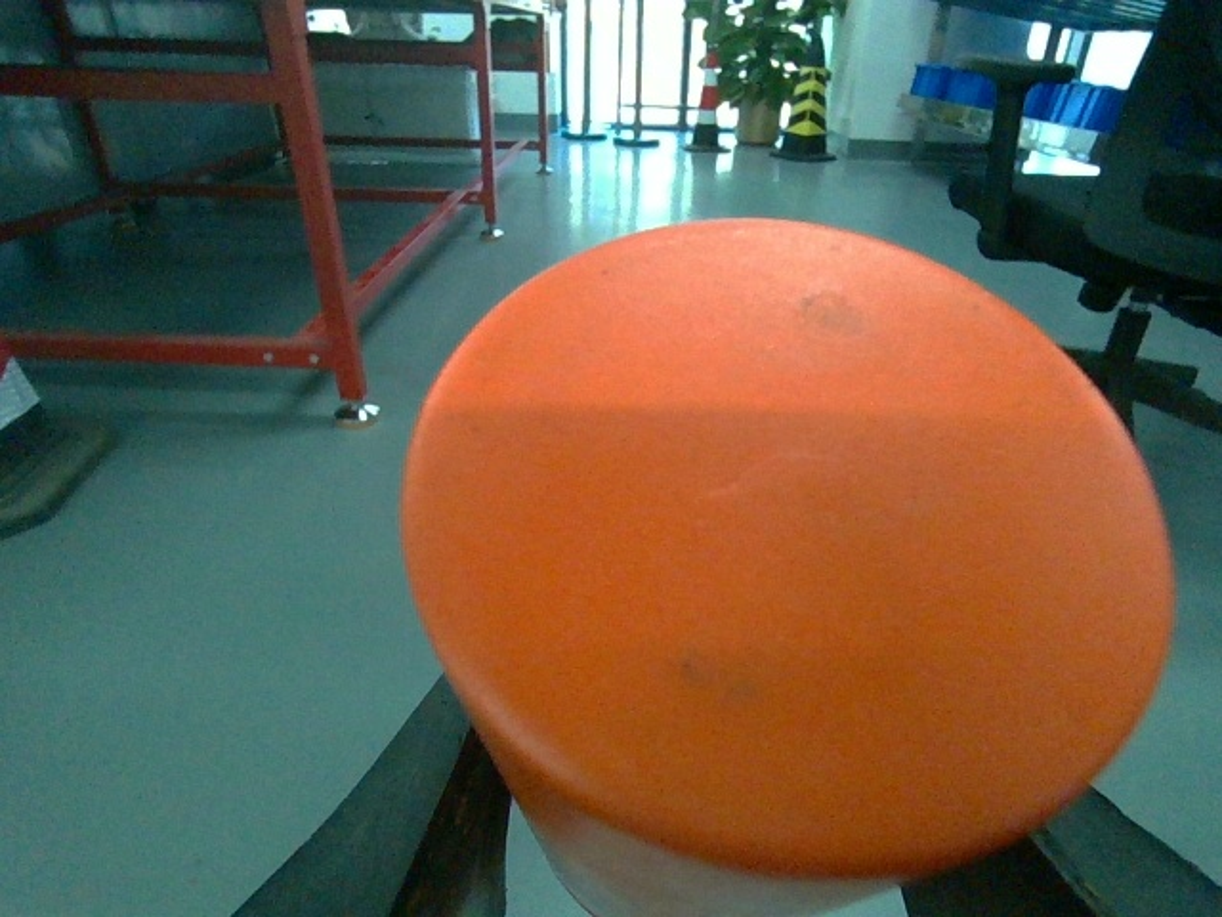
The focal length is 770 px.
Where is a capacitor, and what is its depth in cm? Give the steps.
Position in the image: (783, 535)
Edges: (628, 235), (944, 868)
Size in pixels = √((944 - 628)² + (868 - 235)²) = 707 px
Actual size ≈ 6.1 cm
Distance from the camera = focal length × actual size / size in pixels = 770 × 6.1 / 707 = 6.6 cm
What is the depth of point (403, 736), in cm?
7.6
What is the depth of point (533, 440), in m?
0.071
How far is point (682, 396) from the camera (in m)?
0.072
